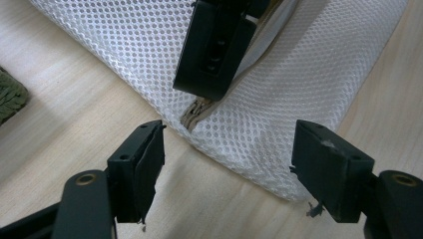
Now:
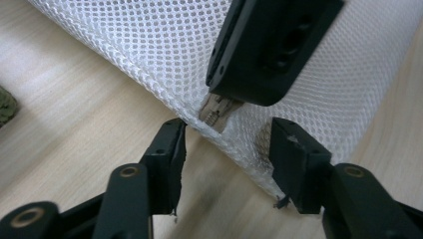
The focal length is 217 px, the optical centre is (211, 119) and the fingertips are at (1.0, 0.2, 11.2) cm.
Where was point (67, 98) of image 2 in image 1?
[72, 87]
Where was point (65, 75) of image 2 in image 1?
[70, 67]
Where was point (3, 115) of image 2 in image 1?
[16, 102]
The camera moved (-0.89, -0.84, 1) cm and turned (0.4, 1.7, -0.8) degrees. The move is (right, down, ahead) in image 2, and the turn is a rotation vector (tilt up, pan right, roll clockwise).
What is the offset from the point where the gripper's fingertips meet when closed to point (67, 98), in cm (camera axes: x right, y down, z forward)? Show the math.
Match in image 1: (72, 87)
Lens distortion: small
Corrected for the turn = (72, 87) rotated by (-0.4, -1.7, 0.8) degrees = (63, 86)
Disparity in y = 86 - 98 = -12 px
Pixels from centre = 86 - 119 = -33 px
Depth = (focal length · move down - pixels from centre · move ahead) / disparity = (217 · (-0.84) - (-33) · 1) / (-12) = (-182.28 - (-33)) / (-12) = -149.28 / (-12) = 12.4 cm
Right of the camera = (x - centre x) · depth / focal length = (67 - 211) · 12.4 / 217 = -8.2 cm
Down from the camera = (y - centre y) · depth / focal length = (98 - 119) · 12.4 / 217 = -1.2 cm
From the fingertips = (right, down, depth) - fingertips = (-8.2, -1.2, 12.4) - (1.0, 0.2, 11.2) = (-9.2, -1.4, 1.2) cm
Would the fingertips close on that exact spot? no
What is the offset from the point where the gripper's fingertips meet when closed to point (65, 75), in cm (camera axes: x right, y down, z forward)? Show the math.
Match in image 1: (70, 67)
Lens distortion: small
Corrected for the turn = (70, 67) rotated by (-0.4, -1.7, 0.8) degrees = (62, 66)
Disparity in y = 66 - 75 = -9 px, too small to triangulate
Depth ≈ 14.0 cm
Right of the camera = (x - centre x) · depth / focal length = (65 - 211) · 14.0 / 217 = -9.4 cm
Down from the camera = (y - centre y) · depth / focal length = (75 - 119) · 14.0 / 217 = -2.8 cm
From the fingertips = (right, down, depth) - fingertips = (-9.4, -2.8, 14.0) - (1.0, 0.2, 11.2) = (-10.4, -3.0, 2.8) cm
Would the fingertips close on that exact spot? no
